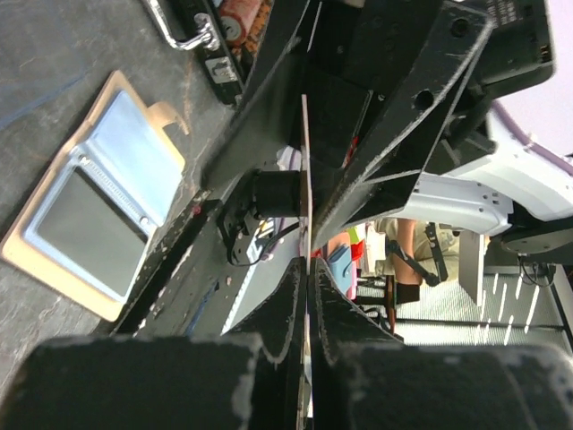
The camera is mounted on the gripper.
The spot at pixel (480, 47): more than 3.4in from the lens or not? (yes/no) Yes
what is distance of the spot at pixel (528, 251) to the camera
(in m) 0.486m
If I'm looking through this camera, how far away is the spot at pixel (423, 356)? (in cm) 3.2cm
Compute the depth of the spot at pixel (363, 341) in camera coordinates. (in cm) 7.3cm
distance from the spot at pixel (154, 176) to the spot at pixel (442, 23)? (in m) 0.248m
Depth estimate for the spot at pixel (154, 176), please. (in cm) 32.8cm
